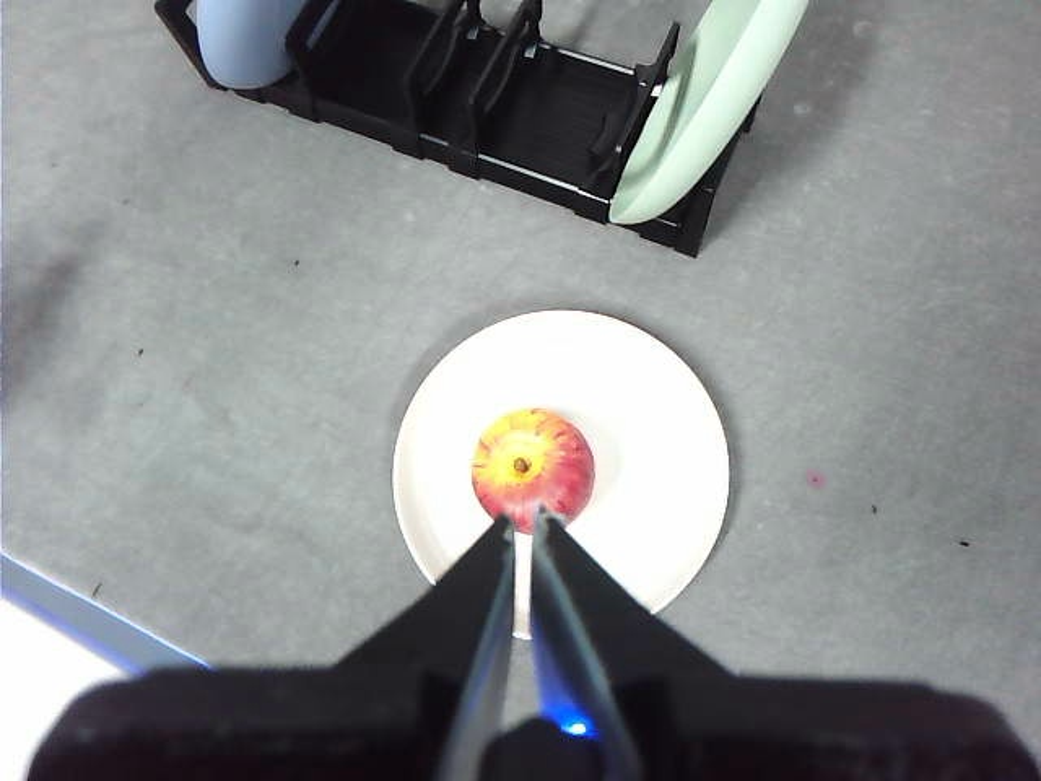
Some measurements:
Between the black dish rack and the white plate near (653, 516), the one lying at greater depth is the black dish rack.
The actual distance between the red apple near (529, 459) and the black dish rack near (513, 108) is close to 0.27 m.
